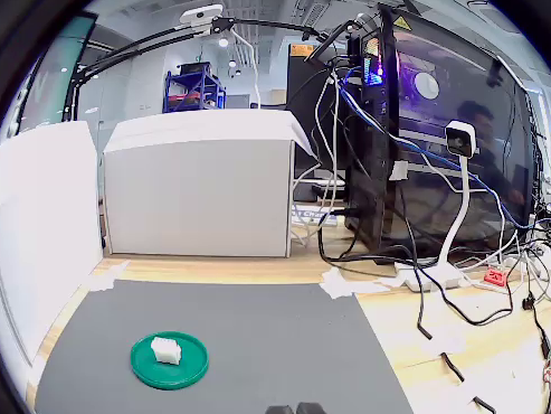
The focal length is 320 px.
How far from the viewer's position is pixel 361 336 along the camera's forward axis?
310 millimetres

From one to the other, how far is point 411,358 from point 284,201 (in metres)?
0.311

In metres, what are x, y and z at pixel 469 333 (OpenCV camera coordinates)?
(0.236, 0.147, 0.283)

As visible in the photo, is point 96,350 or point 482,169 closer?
point 96,350

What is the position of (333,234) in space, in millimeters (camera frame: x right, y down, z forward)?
(116, 54, 633)

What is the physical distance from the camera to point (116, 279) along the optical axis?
0.422 meters

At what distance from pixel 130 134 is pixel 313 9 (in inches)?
168.05

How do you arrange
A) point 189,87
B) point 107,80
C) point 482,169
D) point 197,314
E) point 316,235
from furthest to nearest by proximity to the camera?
point 189,87
point 107,80
point 316,235
point 482,169
point 197,314

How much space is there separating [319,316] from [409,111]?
0.333m

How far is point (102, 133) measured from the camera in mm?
3566

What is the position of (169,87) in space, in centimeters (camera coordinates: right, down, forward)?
(-175.1, -201.2, 441.5)

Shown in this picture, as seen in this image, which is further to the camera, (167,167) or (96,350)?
(167,167)

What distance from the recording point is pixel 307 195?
0.917 meters

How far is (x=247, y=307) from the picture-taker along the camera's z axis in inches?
14.71

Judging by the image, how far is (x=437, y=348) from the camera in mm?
270

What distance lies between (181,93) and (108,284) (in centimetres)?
503.4

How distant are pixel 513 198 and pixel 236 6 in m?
4.585

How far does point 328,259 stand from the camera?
51.1 cm

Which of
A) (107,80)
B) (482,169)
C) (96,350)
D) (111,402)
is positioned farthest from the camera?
(107,80)

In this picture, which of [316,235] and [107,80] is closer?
[316,235]

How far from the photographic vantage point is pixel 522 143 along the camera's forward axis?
44.5 cm

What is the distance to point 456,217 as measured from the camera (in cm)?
44.5

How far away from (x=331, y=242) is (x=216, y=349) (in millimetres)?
352
